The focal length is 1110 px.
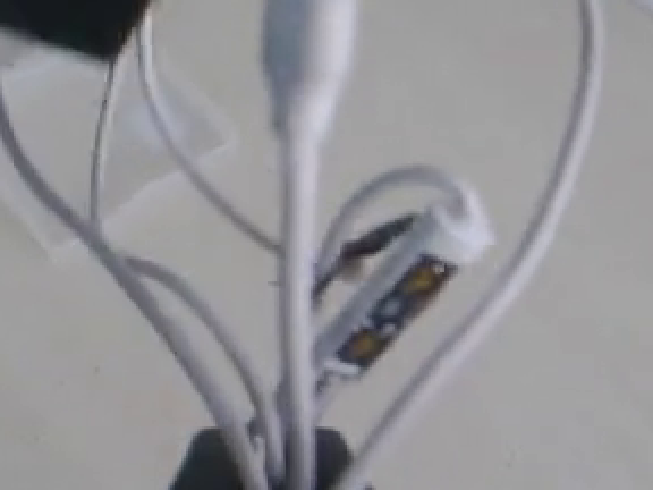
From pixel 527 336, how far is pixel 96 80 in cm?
24.4

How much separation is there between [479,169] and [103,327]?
0.21m

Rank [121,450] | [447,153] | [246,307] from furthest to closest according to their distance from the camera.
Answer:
[447,153]
[246,307]
[121,450]

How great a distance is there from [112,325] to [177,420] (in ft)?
0.17

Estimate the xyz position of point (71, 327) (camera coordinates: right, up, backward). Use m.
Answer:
(-0.112, -0.036, -0.486)

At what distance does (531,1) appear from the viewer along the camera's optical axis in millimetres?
634

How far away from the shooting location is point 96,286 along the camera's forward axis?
49.8 centimetres

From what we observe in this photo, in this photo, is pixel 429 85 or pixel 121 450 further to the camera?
pixel 429 85

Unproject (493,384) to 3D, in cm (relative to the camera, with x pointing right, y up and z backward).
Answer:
(7.4, -6.2, -50.6)

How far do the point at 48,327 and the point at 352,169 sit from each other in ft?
0.55

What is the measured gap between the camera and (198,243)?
0.52m

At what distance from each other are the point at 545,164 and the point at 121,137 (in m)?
0.21

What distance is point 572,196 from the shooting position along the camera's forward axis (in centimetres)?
56.7

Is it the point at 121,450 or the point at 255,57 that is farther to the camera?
the point at 255,57

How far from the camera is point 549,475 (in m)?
0.49

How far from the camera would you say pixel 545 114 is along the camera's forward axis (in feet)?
1.94

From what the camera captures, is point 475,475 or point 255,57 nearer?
point 475,475

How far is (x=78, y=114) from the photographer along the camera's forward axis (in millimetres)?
541

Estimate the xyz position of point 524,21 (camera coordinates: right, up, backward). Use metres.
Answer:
(0.110, 0.124, -0.625)

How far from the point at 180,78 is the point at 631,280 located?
0.798 ft

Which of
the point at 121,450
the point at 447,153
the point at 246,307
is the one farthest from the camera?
the point at 447,153

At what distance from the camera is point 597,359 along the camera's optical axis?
522mm

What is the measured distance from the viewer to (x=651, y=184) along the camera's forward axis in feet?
1.90
